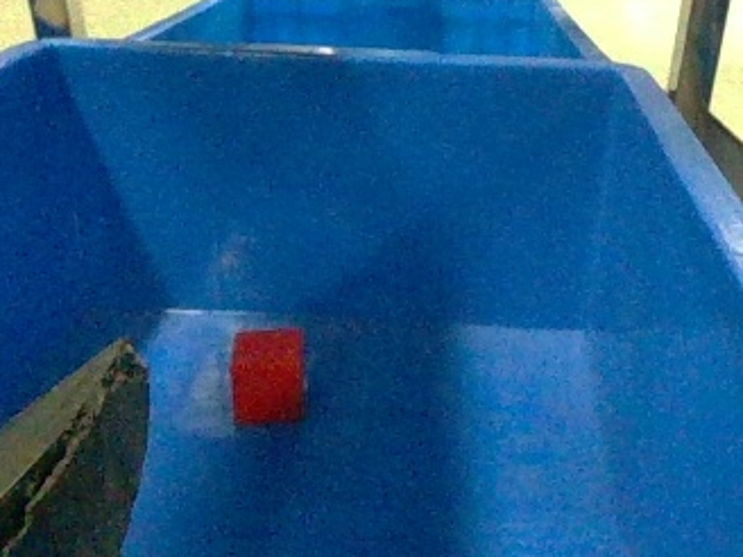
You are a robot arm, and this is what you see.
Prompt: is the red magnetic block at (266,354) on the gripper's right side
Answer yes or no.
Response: no

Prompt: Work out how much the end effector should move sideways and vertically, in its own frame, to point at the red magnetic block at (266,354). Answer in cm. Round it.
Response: left 10 centimetres, then down 24 centimetres

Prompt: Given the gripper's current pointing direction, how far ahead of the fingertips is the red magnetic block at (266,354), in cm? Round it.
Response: 28 centimetres

